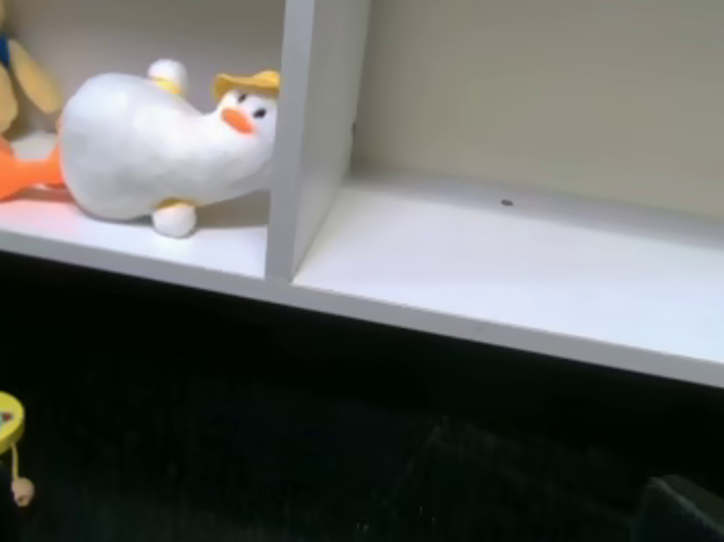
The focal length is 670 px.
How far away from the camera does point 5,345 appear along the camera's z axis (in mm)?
381

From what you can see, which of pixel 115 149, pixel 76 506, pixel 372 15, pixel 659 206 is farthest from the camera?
pixel 659 206

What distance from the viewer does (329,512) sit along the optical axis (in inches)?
12.13

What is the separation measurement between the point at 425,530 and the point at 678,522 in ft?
0.762

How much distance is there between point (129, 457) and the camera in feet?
1.047

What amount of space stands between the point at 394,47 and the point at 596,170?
0.166 metres

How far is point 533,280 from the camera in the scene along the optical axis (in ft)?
1.177

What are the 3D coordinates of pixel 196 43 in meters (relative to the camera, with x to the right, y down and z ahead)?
(-0.115, -0.158, 0.459)

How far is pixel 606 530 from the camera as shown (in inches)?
12.68

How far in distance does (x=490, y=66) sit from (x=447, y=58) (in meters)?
0.029

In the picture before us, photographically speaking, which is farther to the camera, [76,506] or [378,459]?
[378,459]

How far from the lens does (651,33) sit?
0.436 metres

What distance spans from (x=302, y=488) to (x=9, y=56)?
0.358m

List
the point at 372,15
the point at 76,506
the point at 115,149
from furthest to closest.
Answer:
the point at 372,15 → the point at 115,149 → the point at 76,506

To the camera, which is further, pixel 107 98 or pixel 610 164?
pixel 610 164

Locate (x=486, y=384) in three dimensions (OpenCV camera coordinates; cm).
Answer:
(7.6, 6.9, 41.3)

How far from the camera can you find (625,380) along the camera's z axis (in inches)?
17.02

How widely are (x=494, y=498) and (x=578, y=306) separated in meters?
0.103

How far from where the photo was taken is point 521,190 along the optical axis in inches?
19.09

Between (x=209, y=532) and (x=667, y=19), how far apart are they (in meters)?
0.405

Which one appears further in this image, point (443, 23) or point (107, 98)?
point (443, 23)

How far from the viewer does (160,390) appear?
0.365 metres

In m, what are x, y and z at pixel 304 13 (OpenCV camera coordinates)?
(-0.023, -0.102, 0.262)
